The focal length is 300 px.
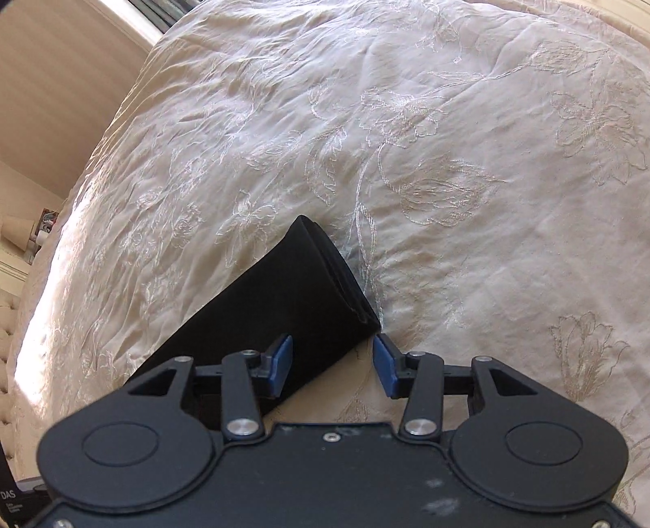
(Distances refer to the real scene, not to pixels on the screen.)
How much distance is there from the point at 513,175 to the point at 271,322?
0.166 m

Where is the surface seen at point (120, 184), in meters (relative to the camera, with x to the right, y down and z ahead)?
(-0.486, -0.191, 0.544)

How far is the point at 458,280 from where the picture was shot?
15.4 cm

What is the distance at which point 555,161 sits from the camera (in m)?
0.141

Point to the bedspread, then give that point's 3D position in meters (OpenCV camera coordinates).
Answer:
[447,162], at (0.074, -0.069, 0.180)

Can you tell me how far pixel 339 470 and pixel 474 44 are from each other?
321 millimetres

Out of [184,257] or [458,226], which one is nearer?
[458,226]

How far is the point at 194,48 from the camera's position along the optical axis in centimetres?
61.4

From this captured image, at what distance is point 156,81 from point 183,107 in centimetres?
37.1

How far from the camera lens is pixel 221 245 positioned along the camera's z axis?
10.10 inches

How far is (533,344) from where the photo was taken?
0.123m

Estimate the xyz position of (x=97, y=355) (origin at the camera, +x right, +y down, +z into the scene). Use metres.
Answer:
(-0.357, 0.131, 0.339)

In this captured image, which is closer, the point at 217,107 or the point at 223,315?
the point at 223,315

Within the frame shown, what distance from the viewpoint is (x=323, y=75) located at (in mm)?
294

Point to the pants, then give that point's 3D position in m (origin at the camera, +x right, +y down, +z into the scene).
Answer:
(292, 292), at (-0.022, 0.013, 0.158)

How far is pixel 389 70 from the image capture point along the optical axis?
0.245 metres

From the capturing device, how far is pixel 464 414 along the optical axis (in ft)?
0.415

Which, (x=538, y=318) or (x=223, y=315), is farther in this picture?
(x=223, y=315)

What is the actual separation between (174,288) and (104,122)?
6.899 ft
